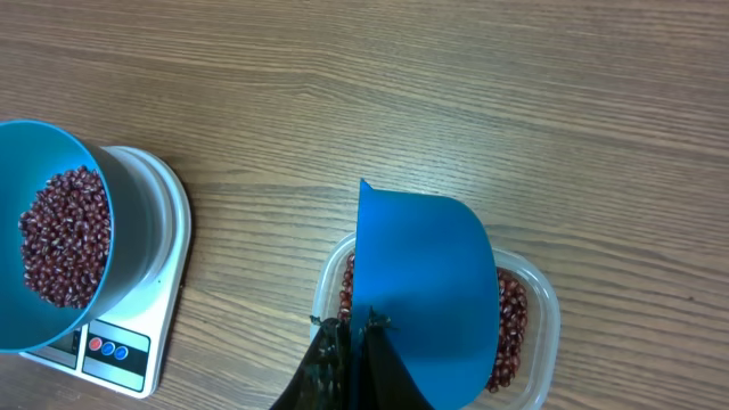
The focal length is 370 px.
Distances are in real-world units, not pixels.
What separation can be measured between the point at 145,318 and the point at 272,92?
0.239 metres

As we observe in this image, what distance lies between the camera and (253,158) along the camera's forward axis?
351 mm

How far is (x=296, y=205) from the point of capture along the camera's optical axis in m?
0.341

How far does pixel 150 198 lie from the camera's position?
0.314 metres

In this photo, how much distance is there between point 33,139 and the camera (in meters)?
0.293

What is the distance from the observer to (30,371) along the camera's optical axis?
37.3cm

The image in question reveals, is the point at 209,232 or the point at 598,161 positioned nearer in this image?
the point at 598,161

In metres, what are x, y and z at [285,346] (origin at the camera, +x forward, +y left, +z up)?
(0.332, 0.069, -0.130)

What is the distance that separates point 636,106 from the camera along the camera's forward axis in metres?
0.301

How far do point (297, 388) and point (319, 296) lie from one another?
0.202 m

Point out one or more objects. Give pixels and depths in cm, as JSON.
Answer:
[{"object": "scoop", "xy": [427, 297], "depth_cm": 10.1}, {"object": "tub", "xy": [545, 298], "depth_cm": 23.3}]

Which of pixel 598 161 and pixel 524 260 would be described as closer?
pixel 524 260

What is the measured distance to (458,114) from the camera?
32.3 centimetres

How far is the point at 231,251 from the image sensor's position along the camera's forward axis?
13.68 inches

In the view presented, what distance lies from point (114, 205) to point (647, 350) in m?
0.412

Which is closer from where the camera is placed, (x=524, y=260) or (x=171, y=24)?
(x=524, y=260)

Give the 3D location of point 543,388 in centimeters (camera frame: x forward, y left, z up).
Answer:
(23.0, -11.5, -11.7)

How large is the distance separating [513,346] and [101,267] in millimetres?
333
